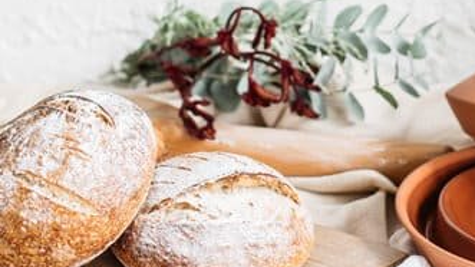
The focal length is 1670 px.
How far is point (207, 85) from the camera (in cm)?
169.3
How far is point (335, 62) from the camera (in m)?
1.70
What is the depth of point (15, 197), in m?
1.31
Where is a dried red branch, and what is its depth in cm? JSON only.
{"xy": [248, 61], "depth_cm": 167.6}
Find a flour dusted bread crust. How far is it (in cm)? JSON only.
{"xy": [217, 227], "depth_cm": 134.2}
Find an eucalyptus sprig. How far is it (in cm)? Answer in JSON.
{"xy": [277, 59], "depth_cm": 164.3}
